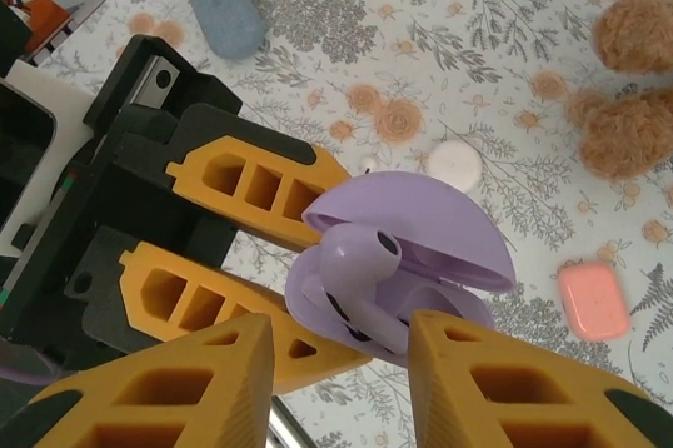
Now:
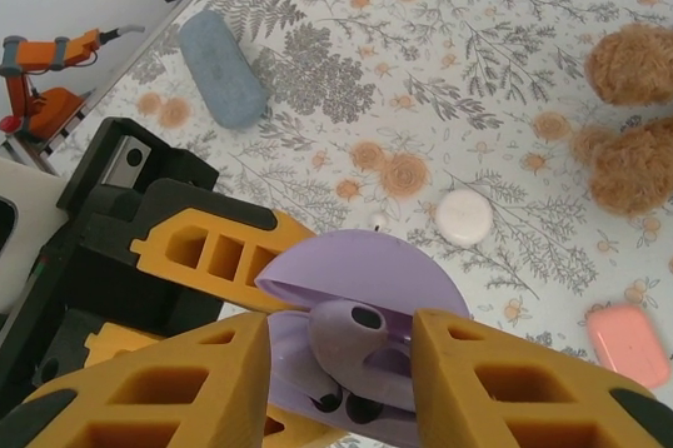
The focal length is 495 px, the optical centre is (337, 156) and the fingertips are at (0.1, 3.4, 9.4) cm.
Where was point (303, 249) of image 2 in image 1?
[354, 187]
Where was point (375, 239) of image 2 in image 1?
[426, 183]
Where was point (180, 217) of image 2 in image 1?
[218, 143]
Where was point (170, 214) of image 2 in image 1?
[208, 140]
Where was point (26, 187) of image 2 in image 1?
[57, 99]
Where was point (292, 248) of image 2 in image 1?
[341, 184]
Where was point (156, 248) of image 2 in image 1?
[193, 173]
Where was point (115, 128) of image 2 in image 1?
[145, 46]
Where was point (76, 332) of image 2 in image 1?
[110, 248]
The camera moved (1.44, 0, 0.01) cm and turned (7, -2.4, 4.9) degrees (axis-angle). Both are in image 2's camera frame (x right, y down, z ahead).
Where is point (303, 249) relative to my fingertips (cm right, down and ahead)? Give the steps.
Same point in image 1: (354, 187)
Lens distortion: small
Corrected for the turn = (354, 187) rotated by (-7, 2.4, -4.9) degrees = (380, 246)
Parallax in x = 380 - 303 = 77 px
Pixels from centre = 380 - 337 = 43 px
Depth = (focal length · move right - pixels from centre · move ahead) / parallax = (495 · 1.44 - 43 · 0.01) / 77 = (712.8 - 0.43) / 77 = 712.37 / 77 = 9.3 cm
Right of the camera = (x - centre x) · depth / focal length = (303 - 337) · 9.3 / 495 = -0.6 cm
Down from the camera = (y - centre y) · depth / focal length = (249 - 156) · 9.3 / 495 = 1.7 cm
From the fingertips = (right, down, depth) - fingertips = (-0.6, 1.7, 9.3) - (0.1, 3.4, 9.4) = (-0.7, -1.7, -0.1) cm
Would closing now pinch that exact spot? maybe
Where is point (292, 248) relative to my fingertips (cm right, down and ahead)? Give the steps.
Same point in image 1: (341, 184)
Lens distortion: small
Corrected for the turn = (341, 184) rotated by (-7, 2.4, -4.9) degrees = (367, 244)
Parallax in x = 367 - 292 = 75 px
Pixels from centre = 367 - 337 = 30 px
Depth = (focal length · move right - pixels from centre · move ahead) / parallax = (495 · 1.44 - 30 · 0.01) / 75 = (712.8 - 0.3) / 75 = 712.5 / 75 = 9.5 cm
Right of the camera = (x - centre x) · depth / focal length = (292 - 337) · 9.5 / 495 = -0.9 cm
Down from the camera = (y - centre y) · depth / focal length = (248 - 156) · 9.5 / 495 = 1.8 cm
From the fingertips = (right, down, depth) - fingertips = (-0.9, 1.8, 9.5) - (0.1, 3.4, 9.4) = (-1.0, -1.6, 0.1) cm
Would closing now pinch that exact spot? maybe
